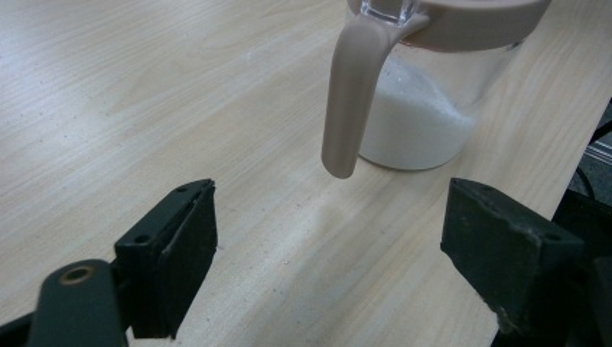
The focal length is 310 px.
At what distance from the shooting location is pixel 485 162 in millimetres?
182

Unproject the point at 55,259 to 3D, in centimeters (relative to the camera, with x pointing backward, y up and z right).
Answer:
(-14.6, -4.0, -11.7)

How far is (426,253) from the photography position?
5.86 inches

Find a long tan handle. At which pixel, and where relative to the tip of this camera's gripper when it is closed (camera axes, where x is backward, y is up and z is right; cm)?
(350,101), offset (0.0, 3.3, 0.6)

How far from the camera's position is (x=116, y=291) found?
0.06 m

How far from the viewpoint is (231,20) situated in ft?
0.90

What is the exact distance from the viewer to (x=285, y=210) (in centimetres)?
16.2

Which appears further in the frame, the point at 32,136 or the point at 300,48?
the point at 300,48

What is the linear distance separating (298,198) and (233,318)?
2.56 inches

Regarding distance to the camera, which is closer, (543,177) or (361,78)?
(361,78)

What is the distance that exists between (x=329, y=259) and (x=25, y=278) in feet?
0.45

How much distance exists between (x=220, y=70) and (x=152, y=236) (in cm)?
19.2

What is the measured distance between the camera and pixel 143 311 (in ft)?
0.22

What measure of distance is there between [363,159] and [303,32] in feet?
0.47

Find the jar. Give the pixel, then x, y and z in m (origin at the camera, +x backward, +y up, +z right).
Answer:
(425, 109), at (-0.144, 0.030, 0.055)

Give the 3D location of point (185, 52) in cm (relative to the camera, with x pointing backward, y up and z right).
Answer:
(-24.6, 9.5, -9.5)

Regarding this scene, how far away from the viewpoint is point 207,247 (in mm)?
91

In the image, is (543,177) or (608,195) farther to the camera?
(608,195)

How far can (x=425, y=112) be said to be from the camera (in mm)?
145
